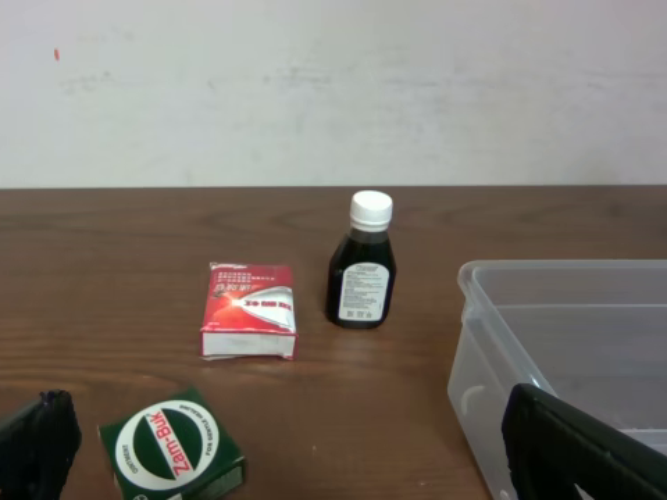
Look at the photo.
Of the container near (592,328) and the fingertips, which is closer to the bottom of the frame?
The fingertips are nearer the bottom of the frame than the container near (592,328).
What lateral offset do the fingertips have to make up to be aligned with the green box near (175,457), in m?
Roughly 0.055 meters to the left for the green box.
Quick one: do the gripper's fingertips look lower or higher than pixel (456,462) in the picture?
The gripper's fingertips are higher in the picture.
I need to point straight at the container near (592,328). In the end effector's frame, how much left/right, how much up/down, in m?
The sideways and vertical offset from the gripper's axis to the container near (592,328) is 0.208 meters to the right and 0.105 meters down.
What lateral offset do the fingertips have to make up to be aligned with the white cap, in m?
Roughly 0.066 meters to the right for the white cap.
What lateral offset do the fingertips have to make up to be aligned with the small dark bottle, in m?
Roughly 0.062 meters to the right for the small dark bottle.
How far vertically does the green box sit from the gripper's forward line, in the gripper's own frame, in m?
0.132 meters down.
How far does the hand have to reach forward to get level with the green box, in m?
About 0.096 meters.
